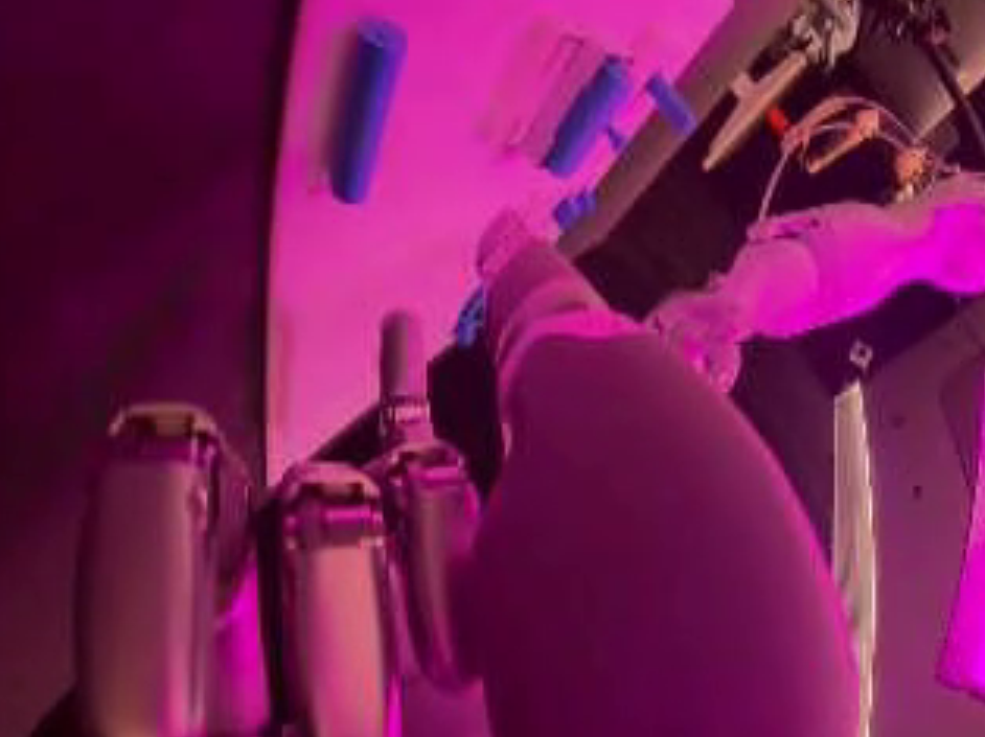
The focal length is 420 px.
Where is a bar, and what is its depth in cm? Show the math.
Location: (365, 108)
Opposite edges: (345, 203), (381, 21)
Size in the image = √((381 − 345)² + (203 − 21)²) = 186 px
Actual size ≈ 4.8 cm
Distance from the camera = focal length × actual size / size in the image = 420 × 4.8 / 186 = 10.8 cm
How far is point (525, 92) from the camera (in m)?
0.169
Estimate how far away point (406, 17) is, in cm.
10.6
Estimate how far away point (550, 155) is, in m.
0.214
